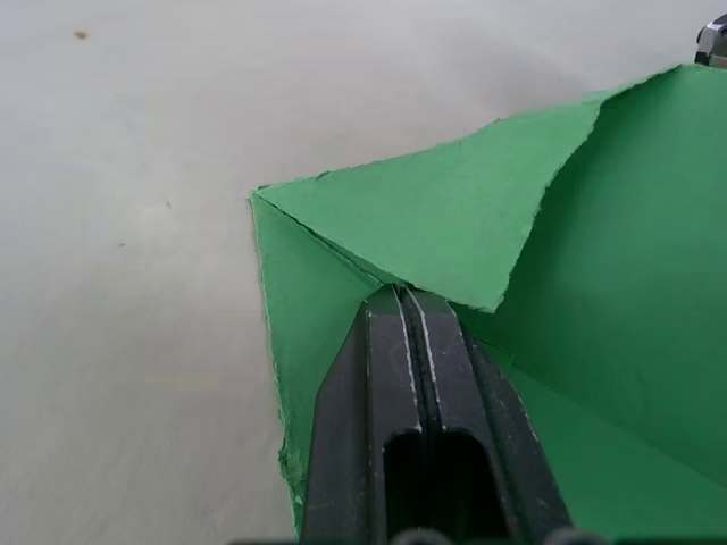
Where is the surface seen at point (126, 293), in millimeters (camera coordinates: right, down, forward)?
(-58, 5, 109)

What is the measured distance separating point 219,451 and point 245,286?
40mm

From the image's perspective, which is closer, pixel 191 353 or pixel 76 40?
pixel 191 353

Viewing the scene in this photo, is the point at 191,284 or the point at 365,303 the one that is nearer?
the point at 365,303

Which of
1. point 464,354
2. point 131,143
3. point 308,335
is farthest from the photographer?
point 131,143

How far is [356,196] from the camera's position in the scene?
121 mm

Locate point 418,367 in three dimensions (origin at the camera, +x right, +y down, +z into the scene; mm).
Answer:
(8, 14, 66)

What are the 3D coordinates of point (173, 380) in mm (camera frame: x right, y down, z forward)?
(-42, 24, 98)

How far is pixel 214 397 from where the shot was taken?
97 millimetres

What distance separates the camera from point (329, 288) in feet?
0.333

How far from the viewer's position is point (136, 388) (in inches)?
3.81

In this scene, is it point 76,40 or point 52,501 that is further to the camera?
point 76,40

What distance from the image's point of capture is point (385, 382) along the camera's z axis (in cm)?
6.2

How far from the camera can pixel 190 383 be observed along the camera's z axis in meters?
0.098

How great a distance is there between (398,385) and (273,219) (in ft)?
0.225

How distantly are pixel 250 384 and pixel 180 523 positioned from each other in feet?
0.096

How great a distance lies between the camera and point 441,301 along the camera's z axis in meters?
0.078

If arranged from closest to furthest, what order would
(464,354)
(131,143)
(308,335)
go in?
(464,354), (308,335), (131,143)

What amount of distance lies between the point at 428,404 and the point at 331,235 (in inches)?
2.39

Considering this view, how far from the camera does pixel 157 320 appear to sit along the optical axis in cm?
10.6

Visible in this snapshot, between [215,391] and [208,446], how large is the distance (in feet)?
0.038

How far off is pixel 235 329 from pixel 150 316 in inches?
0.81

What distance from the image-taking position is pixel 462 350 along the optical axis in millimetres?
67
